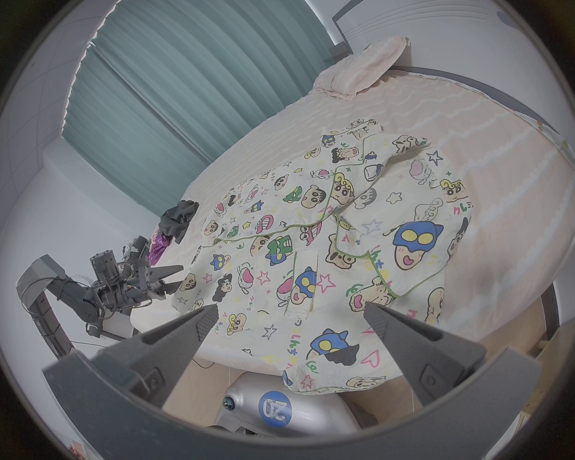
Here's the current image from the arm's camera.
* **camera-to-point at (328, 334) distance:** 14.5 centimetres
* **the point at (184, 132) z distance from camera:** 131.6 centimetres
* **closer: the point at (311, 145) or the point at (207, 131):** The point at (311, 145)
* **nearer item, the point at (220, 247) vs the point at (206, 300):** The point at (206, 300)
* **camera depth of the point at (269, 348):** 17.1 centimetres
